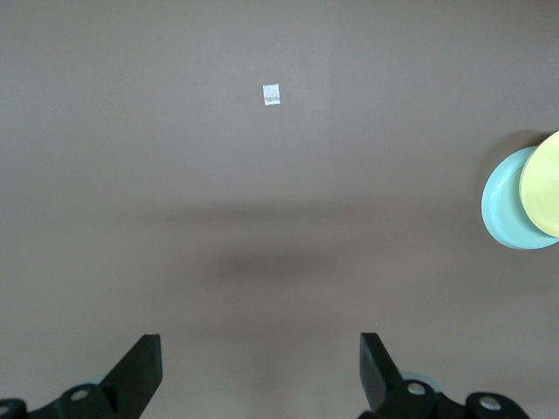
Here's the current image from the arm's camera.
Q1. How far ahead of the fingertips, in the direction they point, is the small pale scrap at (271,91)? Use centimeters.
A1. Approximately 37.8 centimeters.

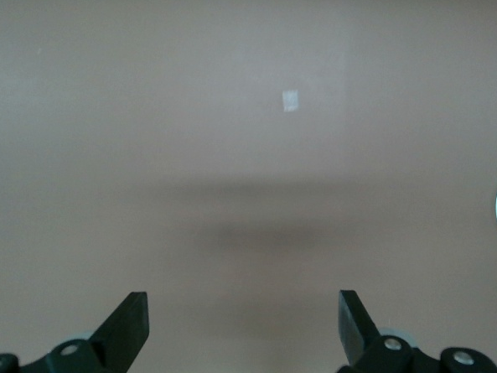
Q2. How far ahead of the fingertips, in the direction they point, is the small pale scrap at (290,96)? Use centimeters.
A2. Approximately 38.7 centimeters.

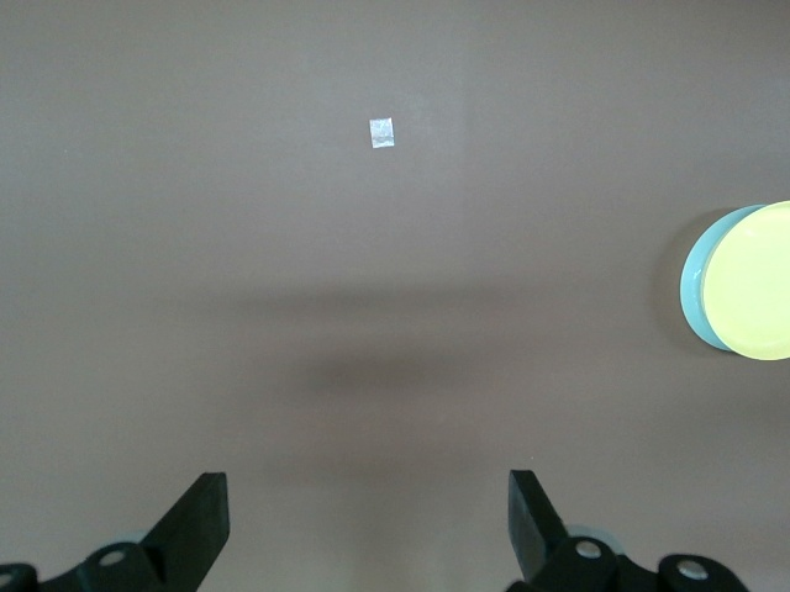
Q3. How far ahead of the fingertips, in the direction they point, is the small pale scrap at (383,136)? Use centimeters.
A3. Approximately 37.7 centimeters.

